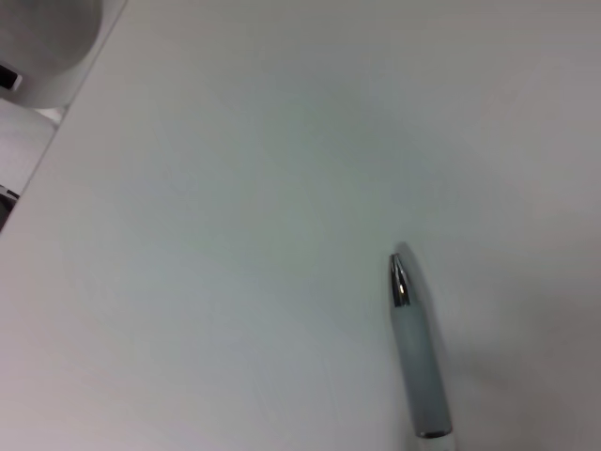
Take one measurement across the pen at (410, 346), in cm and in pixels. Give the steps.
Real size ≈ 1.2 cm
Endpoints: (397, 349), (432, 342)
Apparent size = √((432 − 397)² + (349 − 342)²) = 36 px
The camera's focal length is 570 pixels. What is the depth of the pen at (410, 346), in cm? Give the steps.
Distance = focal length × real size / apparent size = 570 × 1.2 / 36 = 19.0 cm
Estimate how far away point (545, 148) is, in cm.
18.2
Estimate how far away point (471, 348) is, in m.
0.18
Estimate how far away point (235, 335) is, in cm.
18.4
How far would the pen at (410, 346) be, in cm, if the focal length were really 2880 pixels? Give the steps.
Distance = focal length × real size / apparent size = 2880 × 1.2 / 36 = 96.0 cm
